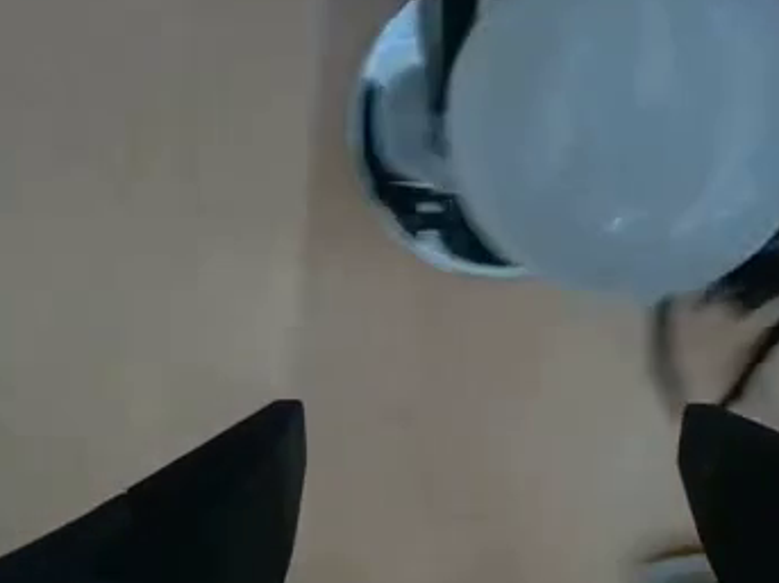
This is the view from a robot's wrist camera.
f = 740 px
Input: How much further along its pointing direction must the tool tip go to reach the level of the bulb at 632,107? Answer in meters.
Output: About 0.02 meters, forward only.
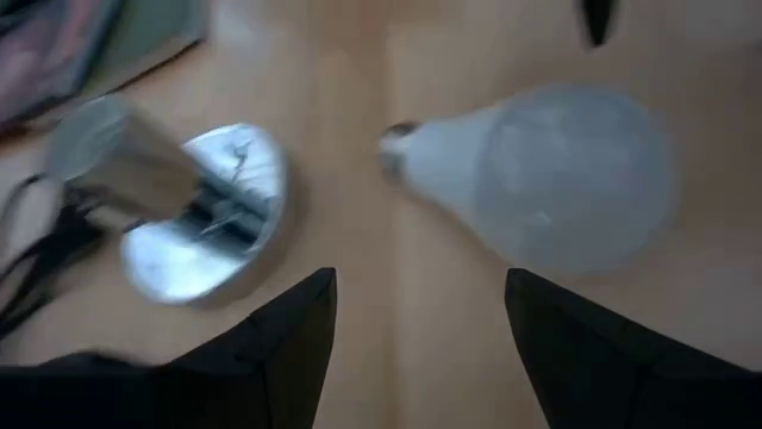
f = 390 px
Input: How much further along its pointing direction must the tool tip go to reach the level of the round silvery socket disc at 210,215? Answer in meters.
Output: About 0.07 meters, forward only.
